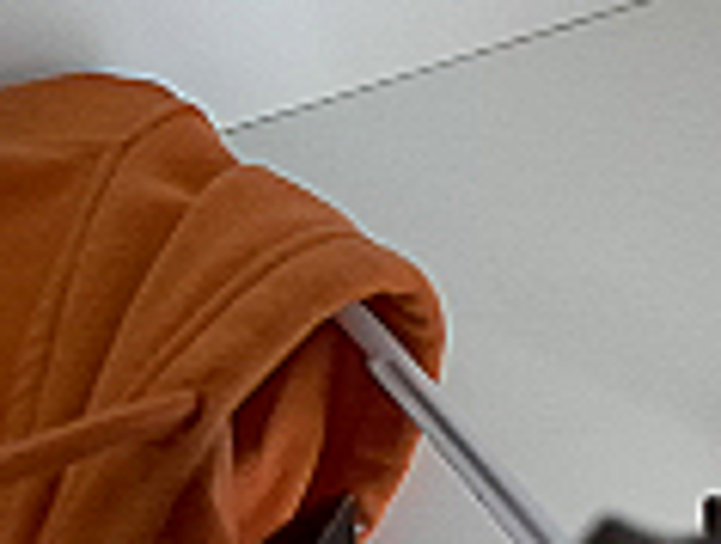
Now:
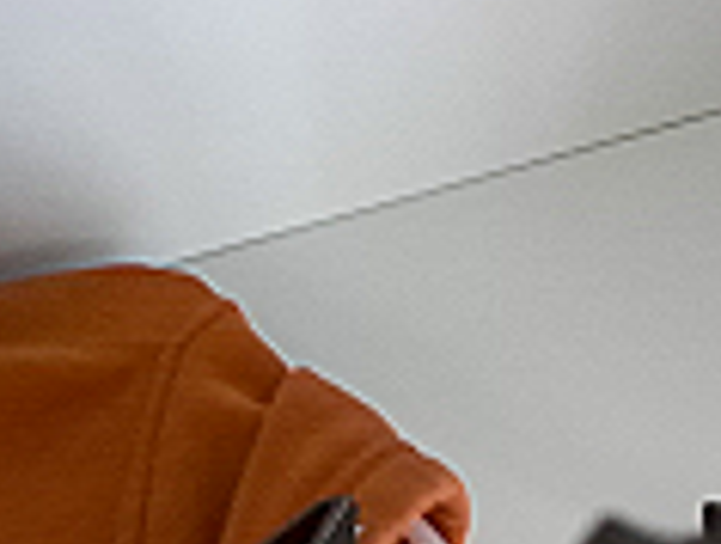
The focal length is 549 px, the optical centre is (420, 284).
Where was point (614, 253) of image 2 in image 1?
[659, 118]
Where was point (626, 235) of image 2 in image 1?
[675, 98]
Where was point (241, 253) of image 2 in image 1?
[256, 130]
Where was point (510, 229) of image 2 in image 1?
[539, 96]
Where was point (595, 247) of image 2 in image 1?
[637, 112]
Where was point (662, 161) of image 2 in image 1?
out of view
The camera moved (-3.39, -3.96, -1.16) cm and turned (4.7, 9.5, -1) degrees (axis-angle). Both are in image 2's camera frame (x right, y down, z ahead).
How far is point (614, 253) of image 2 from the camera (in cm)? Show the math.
In image 1: (659, 118)
Lens distortion: small
Without the rotation = (659, 118) rotated by (-4.7, -9.5, 1) degrees = (556, 177)
Parallax in y = 177 - 253 = -76 px
Pixels from centre = 177 - 284 = -107 px
Depth = (focal length * move down - pixels from centre * move ahead) / parallax = (549 * (-3.96) - (-107) * (-1.16)) / (-76) = (-2174.04 - 124.12) / (-76) = -2298.16 / (-76) = 30.2 cm
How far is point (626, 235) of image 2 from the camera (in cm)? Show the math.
In image 1: (675, 98)
Lens distortion: small
Without the rotation = (675, 98) rotated by (-4.7, -9.5, 1) degrees = (569, 160)
Parallax in y = 160 - 235 = -75 px
Pixels from centre = 160 - 284 = -124 px
Depth = (focal length * move down - pixels from centre * move ahead) / parallax = (549 * (-3.96) - (-124) * (-1.16)) / (-75) = (-2174.04 - 143.84) / (-75) = -2317.88 / (-75) = 30.9 cm
